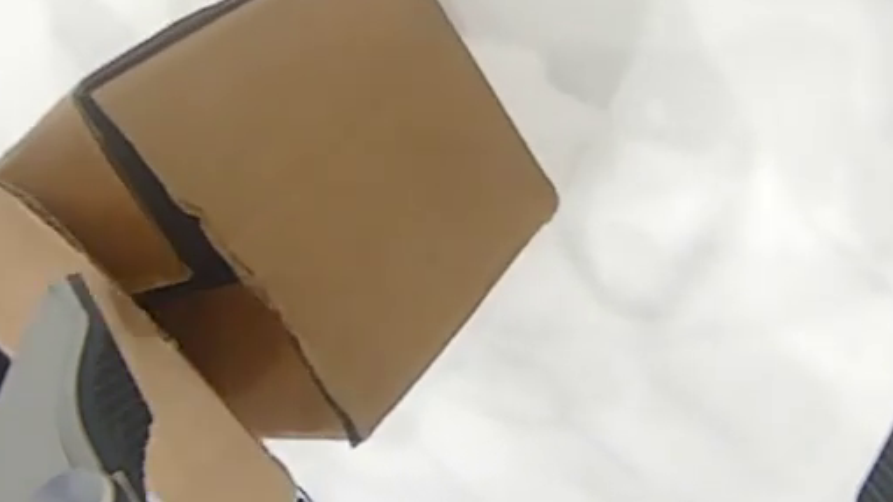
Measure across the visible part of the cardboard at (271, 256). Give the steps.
Actual span: about 8.1 cm
Edges: (122, 56), (387, 412)
Span in pixels = sqrt((387 - 122)^2 + (412 - 56)^2) = 444 px
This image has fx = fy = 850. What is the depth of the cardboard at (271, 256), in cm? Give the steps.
Depth = focal length * actual span / span in pixels = 850 * 8.1 / 444 = 15.5 cm
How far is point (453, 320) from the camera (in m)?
0.180
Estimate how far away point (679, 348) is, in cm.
21.6
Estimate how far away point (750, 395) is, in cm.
21.3
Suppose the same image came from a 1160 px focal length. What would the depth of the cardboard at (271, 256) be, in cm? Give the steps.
Depth = focal length * actual span / span in pixels = 1160 * 8.1 / 444 = 21.2 cm
